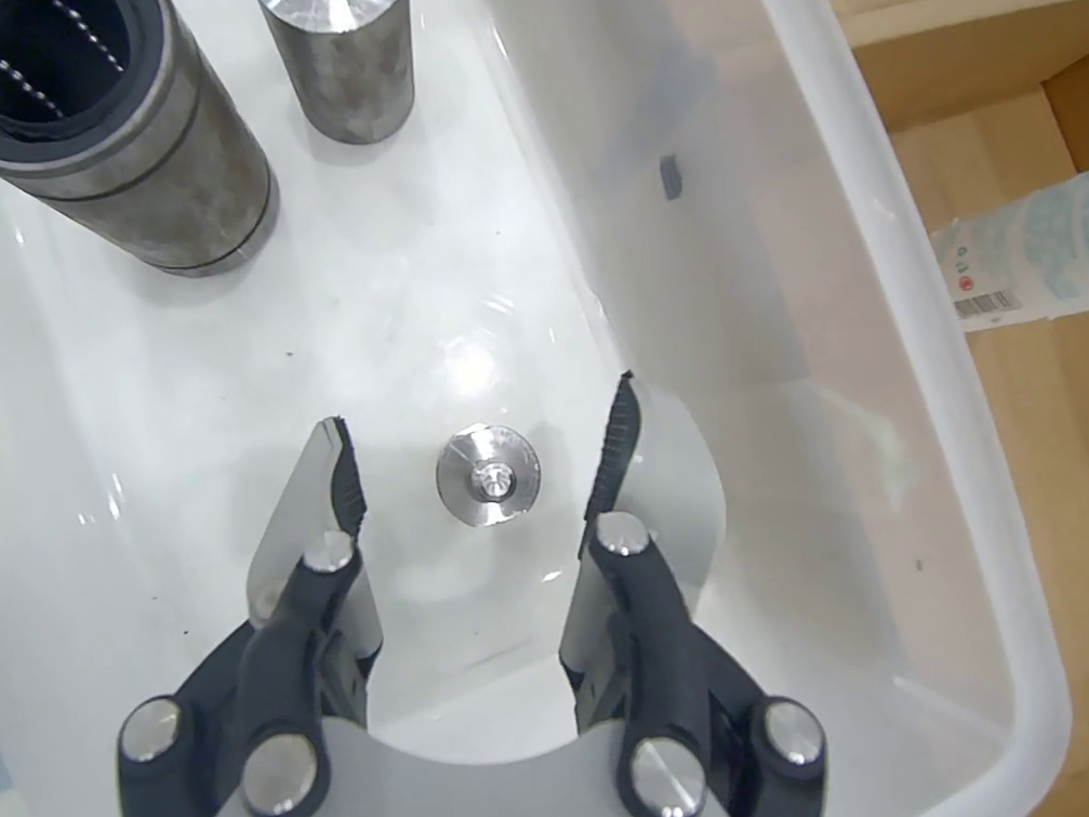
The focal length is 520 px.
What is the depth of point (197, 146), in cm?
11.4
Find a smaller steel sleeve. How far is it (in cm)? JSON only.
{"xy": [347, 31], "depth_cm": 12.0}
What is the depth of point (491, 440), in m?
0.169
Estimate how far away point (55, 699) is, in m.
0.155
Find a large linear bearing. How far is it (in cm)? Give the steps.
Position in the image: (105, 101)
Edges: (3, 178), (202, 56)
Span in the image = sqrt((202 - 3)^2 + (178 - 56)^2) = 233 px
Actual span: about 4.7 cm
Depth = focal length * actual span / span in the image = 520 * 4.7 / 233 = 10.5 cm
